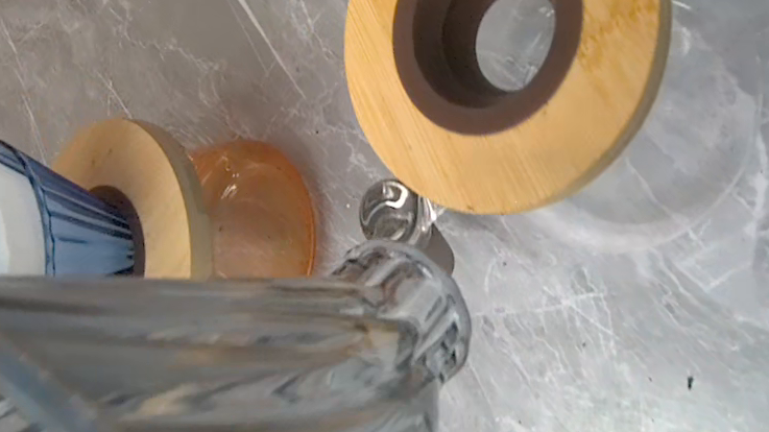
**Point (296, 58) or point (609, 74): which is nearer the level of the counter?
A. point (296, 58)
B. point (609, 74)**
A.

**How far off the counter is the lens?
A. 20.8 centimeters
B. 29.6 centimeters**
B.

